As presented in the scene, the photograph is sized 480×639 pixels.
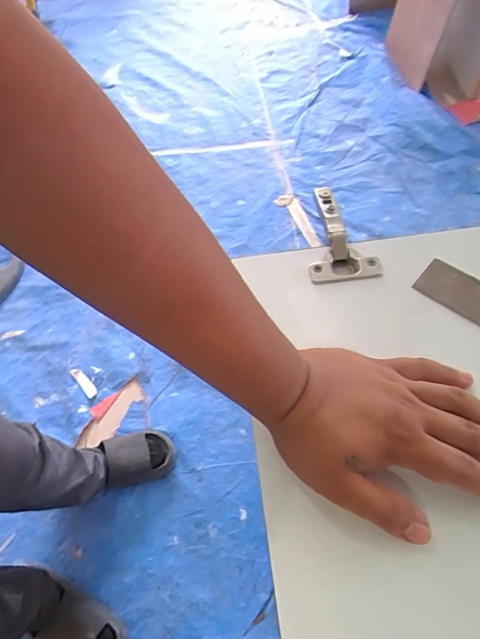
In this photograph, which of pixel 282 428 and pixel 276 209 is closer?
pixel 282 428

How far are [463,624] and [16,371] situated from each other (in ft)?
4.043

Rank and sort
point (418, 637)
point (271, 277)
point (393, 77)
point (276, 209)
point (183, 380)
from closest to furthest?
point (418, 637) → point (271, 277) → point (183, 380) → point (276, 209) → point (393, 77)

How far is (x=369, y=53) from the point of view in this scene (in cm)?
192.5

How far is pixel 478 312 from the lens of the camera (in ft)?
1.185

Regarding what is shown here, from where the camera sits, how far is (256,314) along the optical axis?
0.892 ft

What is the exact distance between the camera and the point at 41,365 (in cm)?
124.4

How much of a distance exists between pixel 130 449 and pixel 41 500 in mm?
250

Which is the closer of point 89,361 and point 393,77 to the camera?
point 89,361

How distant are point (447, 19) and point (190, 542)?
195.6 cm

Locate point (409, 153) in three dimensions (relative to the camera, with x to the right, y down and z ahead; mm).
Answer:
(593, -582, 1553)

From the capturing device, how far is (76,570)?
0.975 m

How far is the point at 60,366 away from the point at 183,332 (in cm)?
110.5

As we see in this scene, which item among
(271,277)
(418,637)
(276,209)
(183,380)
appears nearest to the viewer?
(418,637)

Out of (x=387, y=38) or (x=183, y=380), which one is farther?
(x=387, y=38)

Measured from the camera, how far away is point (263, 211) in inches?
60.51

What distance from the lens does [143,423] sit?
1143 millimetres

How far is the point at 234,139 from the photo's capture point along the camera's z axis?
1730 mm

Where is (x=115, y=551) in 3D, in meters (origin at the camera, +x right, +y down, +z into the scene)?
(-0.278, 0.521, 0.992)

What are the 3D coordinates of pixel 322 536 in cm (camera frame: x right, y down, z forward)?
(5.3, 13.8, 28.2)

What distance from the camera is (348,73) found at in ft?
6.129

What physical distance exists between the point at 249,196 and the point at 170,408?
810 millimetres

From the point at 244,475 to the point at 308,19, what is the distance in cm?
197.9
